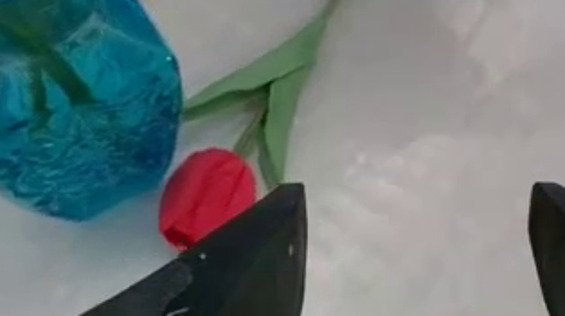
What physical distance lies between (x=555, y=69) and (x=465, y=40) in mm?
54

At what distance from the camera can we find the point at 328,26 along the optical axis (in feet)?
1.057

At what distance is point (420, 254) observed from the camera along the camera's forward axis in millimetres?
257

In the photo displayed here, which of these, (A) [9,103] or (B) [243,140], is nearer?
(A) [9,103]

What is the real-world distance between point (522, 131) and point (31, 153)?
22.6cm

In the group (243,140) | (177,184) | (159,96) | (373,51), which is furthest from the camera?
(373,51)

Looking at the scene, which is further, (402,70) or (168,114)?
(402,70)

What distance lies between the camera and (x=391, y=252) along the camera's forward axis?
10.15 inches

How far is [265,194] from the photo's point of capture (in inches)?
10.55

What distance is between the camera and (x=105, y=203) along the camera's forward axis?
22.6 centimetres

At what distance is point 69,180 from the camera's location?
8.02 inches

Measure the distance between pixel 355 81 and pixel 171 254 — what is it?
0.411 ft

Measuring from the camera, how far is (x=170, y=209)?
0.244m

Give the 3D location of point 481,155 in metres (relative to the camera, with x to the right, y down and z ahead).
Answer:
(0.100, -0.001, 0.283)

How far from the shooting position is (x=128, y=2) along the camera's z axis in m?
0.187

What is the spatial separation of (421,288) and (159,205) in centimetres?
11.9

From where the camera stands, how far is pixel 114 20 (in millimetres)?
180

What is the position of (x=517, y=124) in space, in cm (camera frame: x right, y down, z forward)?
(12.3, -1.7, 29.2)

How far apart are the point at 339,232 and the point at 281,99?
0.071 meters

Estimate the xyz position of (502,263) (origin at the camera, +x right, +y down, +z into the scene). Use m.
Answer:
(0.099, 0.048, 0.256)

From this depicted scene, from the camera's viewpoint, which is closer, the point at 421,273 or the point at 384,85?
the point at 421,273

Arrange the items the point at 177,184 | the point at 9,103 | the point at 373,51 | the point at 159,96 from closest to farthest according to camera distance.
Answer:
the point at 9,103 → the point at 159,96 → the point at 177,184 → the point at 373,51

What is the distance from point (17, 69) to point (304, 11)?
0.186 metres
